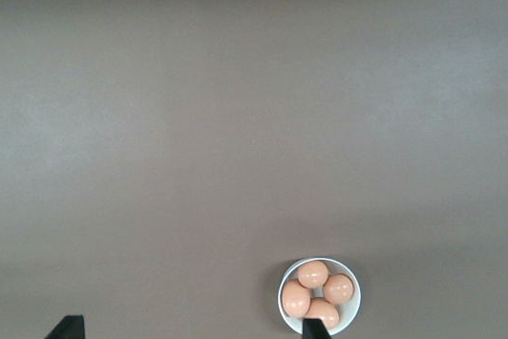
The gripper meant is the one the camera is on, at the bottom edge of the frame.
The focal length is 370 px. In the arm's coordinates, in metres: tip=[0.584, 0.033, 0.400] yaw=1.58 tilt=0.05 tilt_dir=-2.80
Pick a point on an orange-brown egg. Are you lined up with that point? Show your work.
Orange-brown egg: pixel (296, 299)
Spot straight below the gripper: (215, 213)
Offset right in the picture: about 0.113 m
Offset up in the picture: about -0.119 m
Picture right, in the arm's axes = (cos(yaw), sin(yaw)) = (cos(1.58), sin(1.58)) = (-0.009, 1.000)
Picture up, in the arm's axes = (-sin(yaw), cos(yaw)) = (-1.000, -0.009)
Move = offset right * picture right + offset up * picture up = 0.113 * (-0.009, 1.000) + (-0.119) * (-1.000, -0.009) = (0.118, 0.114) m
New position = tip + move = (0.584, 0.033) + (0.118, 0.114) = (0.702, 0.147) m
Distance to move = sqrt(0.118^2 + 0.114^2) = 0.164 m
Lined up (within 0.02 m)? 0.164 >= 0.02, so no
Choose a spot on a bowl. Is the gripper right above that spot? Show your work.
Bowl: pixel (347, 309)
Spot straight below the gripper: (215, 213)
Offset right in the picture: about 0.189 m
Offset up in the picture: about -0.141 m
Picture right, in the arm's axes = (cos(yaw), sin(yaw)) = (cos(1.58), sin(1.58)) = (-0.009, 1.000)
Picture up, in the arm's axes = (-sin(yaw), cos(yaw)) = (-1.000, -0.009)
Move = offset right * picture right + offset up * picture up = 0.189 * (-0.009, 1.000) + (-0.141) * (-1.000, -0.009) = (0.139, 0.190) m
New position = tip + move = (0.584, 0.033) + (0.139, 0.190) = (0.723, 0.223) m
Distance to move = sqrt(0.139^2 + 0.190^2) = 0.235 m
Lined up (within 0.02 m)? 0.235 >= 0.02, so no
